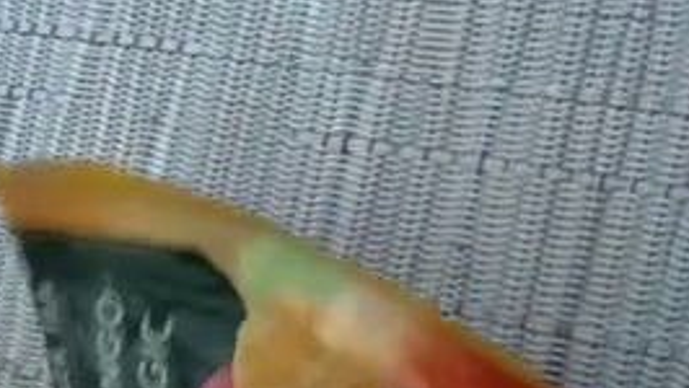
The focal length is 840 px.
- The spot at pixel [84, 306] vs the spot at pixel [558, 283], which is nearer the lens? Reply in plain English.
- Between the spot at pixel [84, 306] and the spot at pixel [558, 283], the one that comes first in depth is the spot at pixel [558, 283].
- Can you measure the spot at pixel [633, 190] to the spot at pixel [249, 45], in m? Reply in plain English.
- The vector from the spot at pixel [633, 190] to the spot at pixel [249, 45] has a length of 0.059 m.
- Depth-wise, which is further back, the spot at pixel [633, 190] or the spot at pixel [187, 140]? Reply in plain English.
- Comparing how far the spot at pixel [633, 190] and the spot at pixel [187, 140] are from the camera, the farther is the spot at pixel [187, 140].
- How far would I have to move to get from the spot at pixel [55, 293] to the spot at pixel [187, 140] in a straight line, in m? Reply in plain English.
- Straight-line distance, the spot at pixel [55, 293] to the spot at pixel [187, 140]: 0.030 m.
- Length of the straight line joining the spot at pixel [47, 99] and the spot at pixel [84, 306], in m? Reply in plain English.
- Measured point to point, the spot at pixel [47, 99] and the spot at pixel [84, 306] are 0.036 m apart.
